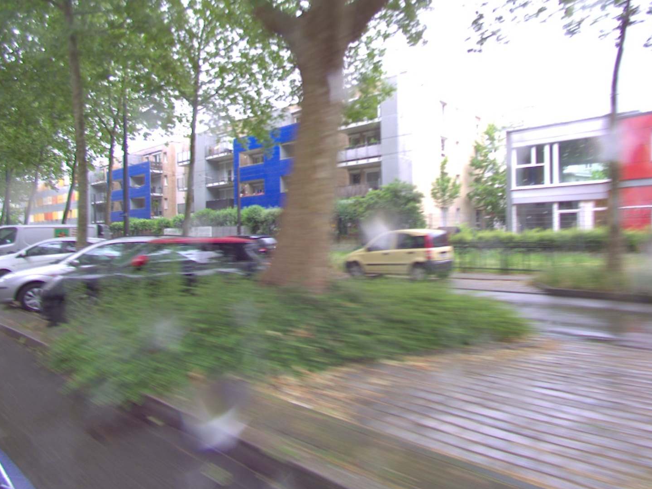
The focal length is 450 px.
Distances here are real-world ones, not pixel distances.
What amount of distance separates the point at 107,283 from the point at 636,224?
23.8m

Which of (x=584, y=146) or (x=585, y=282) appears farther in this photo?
(x=584, y=146)

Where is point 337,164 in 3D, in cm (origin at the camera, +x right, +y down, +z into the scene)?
(97, -626, 3637)

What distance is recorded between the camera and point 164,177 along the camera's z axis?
5679cm

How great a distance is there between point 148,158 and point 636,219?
54.3 m

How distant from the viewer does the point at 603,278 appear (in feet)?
30.8

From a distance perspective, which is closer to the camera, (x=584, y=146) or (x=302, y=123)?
(x=302, y=123)

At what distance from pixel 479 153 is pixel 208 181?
88.4 feet

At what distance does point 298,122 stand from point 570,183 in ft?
80.6

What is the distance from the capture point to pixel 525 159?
2753cm

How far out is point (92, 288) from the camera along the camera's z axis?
734 cm

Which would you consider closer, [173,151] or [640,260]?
[640,260]

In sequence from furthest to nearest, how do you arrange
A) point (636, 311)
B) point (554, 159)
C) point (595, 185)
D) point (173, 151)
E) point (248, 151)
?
point (173, 151) → point (248, 151) → point (554, 159) → point (595, 185) → point (636, 311)

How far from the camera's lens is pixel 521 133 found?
2744cm

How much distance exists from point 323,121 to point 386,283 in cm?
237

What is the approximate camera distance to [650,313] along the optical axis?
8866 mm

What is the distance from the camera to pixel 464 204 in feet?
124

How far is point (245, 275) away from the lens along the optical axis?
5931mm

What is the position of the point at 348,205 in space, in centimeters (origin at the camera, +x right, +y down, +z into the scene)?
(155, -260, 3087)

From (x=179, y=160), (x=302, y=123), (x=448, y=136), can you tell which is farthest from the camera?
(x=179, y=160)

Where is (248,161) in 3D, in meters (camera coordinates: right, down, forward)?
(-7.53, -7.94, 44.57)

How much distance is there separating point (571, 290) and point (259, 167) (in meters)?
34.3

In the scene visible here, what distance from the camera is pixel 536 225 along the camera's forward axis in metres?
20.5
